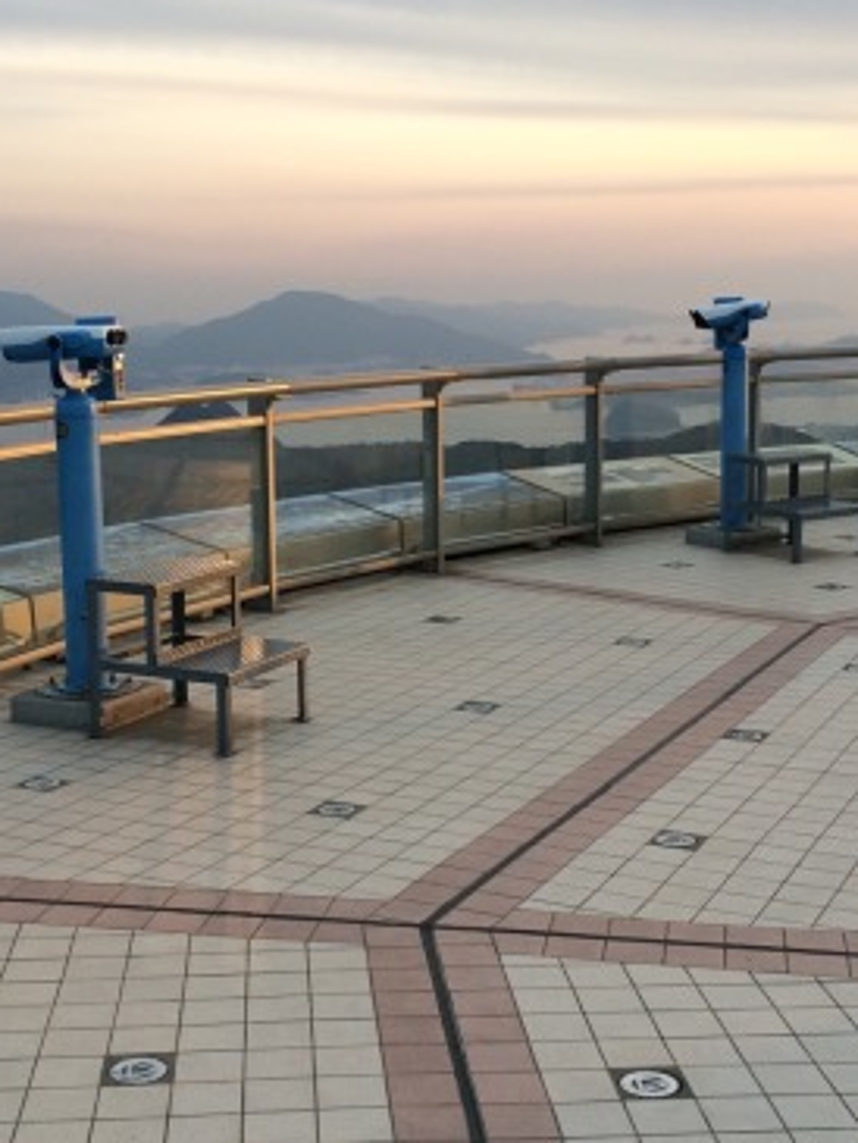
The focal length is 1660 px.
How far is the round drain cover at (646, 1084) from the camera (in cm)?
391.8
